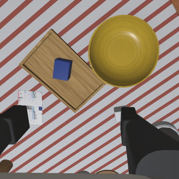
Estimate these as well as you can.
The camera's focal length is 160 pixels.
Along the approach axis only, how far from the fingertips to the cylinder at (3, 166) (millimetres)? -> roughly 220 millimetres
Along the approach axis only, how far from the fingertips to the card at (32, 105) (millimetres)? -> roughly 245 millimetres
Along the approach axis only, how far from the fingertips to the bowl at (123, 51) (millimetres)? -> roughly 249 millimetres
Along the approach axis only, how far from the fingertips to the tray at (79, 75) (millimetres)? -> roughly 247 millimetres
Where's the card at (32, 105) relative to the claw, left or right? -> left
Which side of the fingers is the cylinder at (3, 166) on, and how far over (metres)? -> left: 0.243 metres
